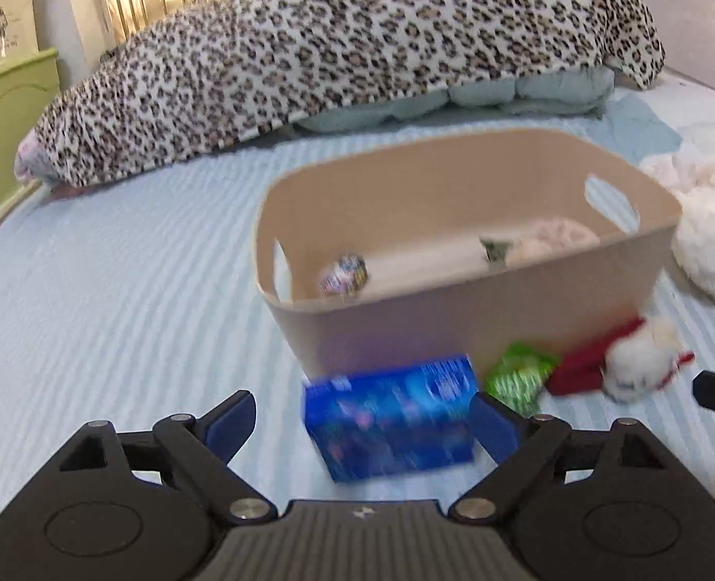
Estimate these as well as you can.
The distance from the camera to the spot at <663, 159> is 31.5 cm.
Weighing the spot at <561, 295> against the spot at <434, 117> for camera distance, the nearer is the spot at <561, 295>.
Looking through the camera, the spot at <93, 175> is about 67.3 cm away.
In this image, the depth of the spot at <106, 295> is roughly 39.6 cm.
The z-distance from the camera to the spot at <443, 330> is 18.9 cm.
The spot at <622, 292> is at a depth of 20.2 cm.
